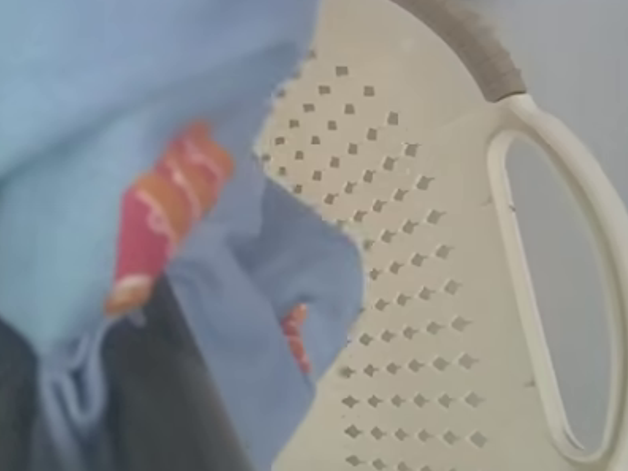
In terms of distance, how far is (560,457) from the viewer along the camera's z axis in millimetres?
250

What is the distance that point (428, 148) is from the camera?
277mm

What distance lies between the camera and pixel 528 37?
423 mm

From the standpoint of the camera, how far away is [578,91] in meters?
0.428

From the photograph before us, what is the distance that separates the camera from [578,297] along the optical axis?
16.24 inches

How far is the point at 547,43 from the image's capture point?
427mm

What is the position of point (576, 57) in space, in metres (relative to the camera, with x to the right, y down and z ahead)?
(0.130, -0.091, 0.431)

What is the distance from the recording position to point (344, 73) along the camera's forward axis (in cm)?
28.1

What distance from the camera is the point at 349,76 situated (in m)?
0.281

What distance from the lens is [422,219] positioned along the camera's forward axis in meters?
0.287
